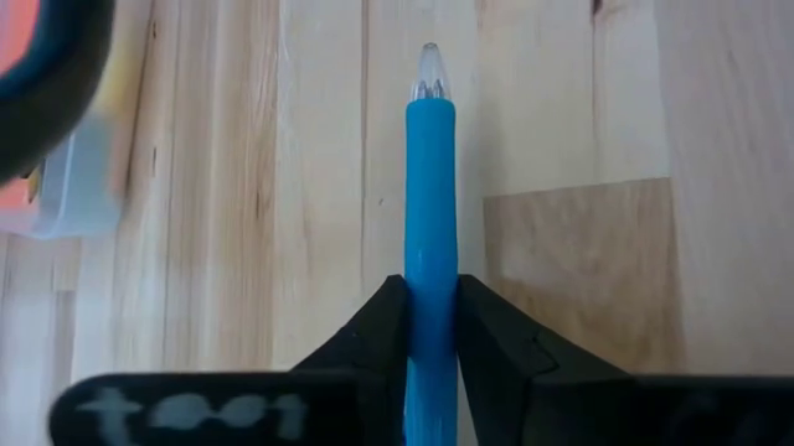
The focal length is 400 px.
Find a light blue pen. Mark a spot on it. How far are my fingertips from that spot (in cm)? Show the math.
Where the fingertips would meet: at (437, 297), depth ≈ 11.0 cm
Light blue pen: at (431, 234), depth ≈ 9.6 cm
Ahead = object depth − fingertip depth = 9.6 − 11.0 = -1.4 cm
Right of the fingertips ≈ -0.3 cm
Down from the fingertips ≈ -1.7 cm
Distance = √(ahead² + right² + down²) = √((-1.4)² + (-0.3)² + (-1.7)²) = 2.2 cm
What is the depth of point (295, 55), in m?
0.160
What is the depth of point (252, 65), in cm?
17.3
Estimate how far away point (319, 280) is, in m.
0.144
